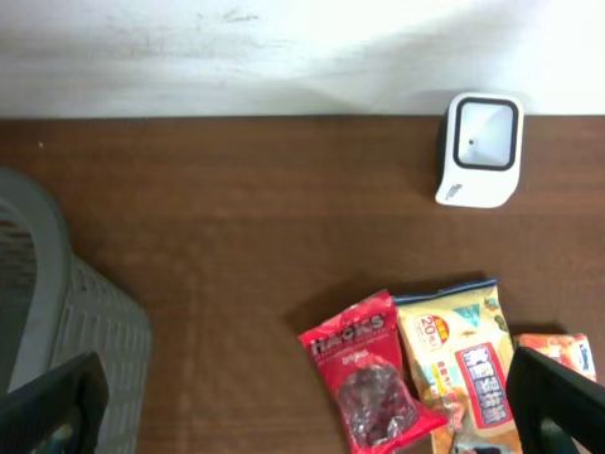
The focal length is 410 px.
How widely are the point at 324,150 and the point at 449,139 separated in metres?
0.170

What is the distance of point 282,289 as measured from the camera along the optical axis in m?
0.515

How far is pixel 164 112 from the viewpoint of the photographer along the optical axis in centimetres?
60.1

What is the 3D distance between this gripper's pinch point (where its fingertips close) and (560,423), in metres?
0.052

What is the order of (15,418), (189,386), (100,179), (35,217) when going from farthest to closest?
(100,179) > (189,386) > (35,217) > (15,418)

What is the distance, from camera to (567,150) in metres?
0.568

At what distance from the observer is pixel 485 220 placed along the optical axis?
53.7cm

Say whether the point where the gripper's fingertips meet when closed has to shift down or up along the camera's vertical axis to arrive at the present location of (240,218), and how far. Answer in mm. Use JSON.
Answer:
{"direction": "up", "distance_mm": 45}

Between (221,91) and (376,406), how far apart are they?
0.436 meters

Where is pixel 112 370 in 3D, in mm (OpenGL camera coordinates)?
(-168, -127, -364)

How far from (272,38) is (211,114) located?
0.179m

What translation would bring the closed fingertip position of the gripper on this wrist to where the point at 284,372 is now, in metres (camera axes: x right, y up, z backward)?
(-0.022, -0.138, -0.387)

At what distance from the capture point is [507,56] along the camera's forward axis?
1.573ft

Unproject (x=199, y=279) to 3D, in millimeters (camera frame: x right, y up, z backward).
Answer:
(-130, -66, -522)

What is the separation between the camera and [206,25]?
44.6 centimetres

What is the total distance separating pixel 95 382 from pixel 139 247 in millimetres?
476

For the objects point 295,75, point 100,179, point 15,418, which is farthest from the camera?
point 100,179

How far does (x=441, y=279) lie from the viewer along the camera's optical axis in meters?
0.513

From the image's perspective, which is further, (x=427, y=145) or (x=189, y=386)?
(x=427, y=145)

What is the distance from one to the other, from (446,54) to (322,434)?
46.3 centimetres

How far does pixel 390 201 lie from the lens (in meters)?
0.550

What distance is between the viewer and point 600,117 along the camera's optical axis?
1.916 ft

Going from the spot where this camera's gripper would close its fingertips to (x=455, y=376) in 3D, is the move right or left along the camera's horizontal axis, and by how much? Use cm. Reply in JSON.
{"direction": "right", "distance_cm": 16.8}

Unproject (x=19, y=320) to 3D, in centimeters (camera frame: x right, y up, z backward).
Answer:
(-33.6, -11.2, -48.8)

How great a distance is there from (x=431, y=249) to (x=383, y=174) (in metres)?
0.120

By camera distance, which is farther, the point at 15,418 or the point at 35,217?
the point at 35,217

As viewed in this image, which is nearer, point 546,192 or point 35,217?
point 35,217
